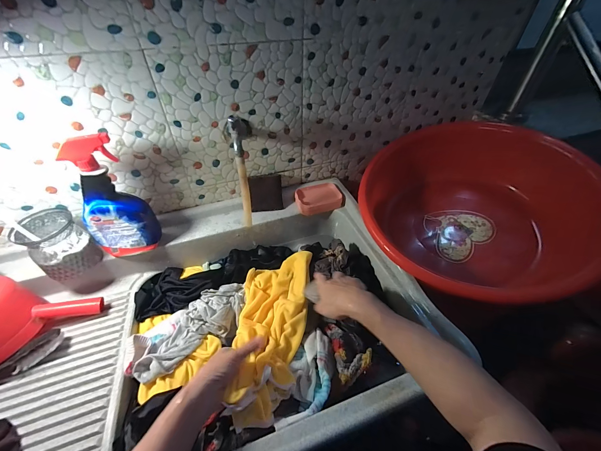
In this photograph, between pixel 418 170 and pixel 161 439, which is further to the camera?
pixel 418 170

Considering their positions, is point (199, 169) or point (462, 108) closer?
point (199, 169)

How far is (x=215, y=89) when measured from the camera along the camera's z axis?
1.754 feet

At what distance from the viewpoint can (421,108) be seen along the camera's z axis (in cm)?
74.4

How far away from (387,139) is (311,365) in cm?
63.6

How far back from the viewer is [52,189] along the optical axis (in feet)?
1.837

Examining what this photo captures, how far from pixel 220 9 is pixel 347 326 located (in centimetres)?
65.7

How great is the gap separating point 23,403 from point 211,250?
0.425 metres

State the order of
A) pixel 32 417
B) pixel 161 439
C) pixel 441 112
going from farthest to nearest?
pixel 441 112, pixel 32 417, pixel 161 439

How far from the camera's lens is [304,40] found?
0.529 meters

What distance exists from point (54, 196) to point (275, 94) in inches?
21.02

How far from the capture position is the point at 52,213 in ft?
1.886

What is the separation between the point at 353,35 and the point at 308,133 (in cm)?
22.3

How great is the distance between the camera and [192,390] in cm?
36.5

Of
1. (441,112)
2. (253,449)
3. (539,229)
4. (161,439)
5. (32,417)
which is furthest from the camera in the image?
(441,112)

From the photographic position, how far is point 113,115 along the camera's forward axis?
505 mm

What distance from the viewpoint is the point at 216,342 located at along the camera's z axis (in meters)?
0.564

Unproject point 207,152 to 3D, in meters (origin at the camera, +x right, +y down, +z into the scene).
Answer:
(-0.220, -0.173, 0.617)

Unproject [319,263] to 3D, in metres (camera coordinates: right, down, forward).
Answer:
(0.046, 0.095, 0.651)

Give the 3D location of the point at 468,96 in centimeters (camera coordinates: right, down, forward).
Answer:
(49.4, -37.9, 77.0)

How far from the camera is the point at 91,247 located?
588 mm

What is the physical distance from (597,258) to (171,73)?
873 millimetres

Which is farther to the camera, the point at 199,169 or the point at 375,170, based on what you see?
the point at 375,170
